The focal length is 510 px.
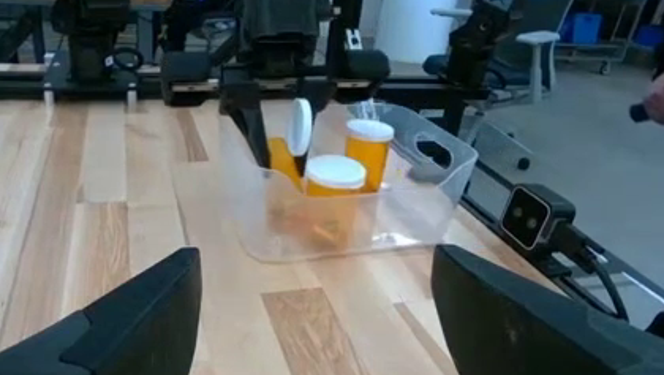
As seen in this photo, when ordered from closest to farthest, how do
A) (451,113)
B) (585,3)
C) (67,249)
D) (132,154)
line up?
(67,249) → (132,154) → (451,113) → (585,3)

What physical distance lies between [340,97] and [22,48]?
287.4 cm

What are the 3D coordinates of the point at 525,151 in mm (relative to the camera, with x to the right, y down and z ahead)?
(1063, -204, 2965)

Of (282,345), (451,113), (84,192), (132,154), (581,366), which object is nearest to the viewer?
(581,366)

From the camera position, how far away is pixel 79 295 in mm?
332

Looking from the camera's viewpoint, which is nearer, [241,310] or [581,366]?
[581,366]

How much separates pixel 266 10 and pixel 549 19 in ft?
9.182

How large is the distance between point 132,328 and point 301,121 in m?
0.349

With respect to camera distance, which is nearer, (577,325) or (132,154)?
(577,325)

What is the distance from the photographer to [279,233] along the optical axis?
15.36 inches

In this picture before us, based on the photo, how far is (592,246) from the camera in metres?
0.433

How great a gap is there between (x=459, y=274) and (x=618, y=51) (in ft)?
17.185

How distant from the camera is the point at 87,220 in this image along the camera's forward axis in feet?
1.356

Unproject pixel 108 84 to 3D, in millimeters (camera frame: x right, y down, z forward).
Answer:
(-307, -141, 671)

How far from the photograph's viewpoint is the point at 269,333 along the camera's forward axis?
33.2 cm

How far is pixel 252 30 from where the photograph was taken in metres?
0.379

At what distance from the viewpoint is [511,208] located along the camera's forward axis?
0.468 meters

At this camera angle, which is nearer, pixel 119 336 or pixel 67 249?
pixel 119 336

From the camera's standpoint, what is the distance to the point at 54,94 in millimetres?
646

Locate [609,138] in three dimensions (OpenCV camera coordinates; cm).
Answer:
(170.4, -30.6, 335.3)

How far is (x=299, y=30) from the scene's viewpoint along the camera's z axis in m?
0.380

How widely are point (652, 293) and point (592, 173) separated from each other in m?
2.635

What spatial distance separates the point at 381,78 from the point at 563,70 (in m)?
5.001
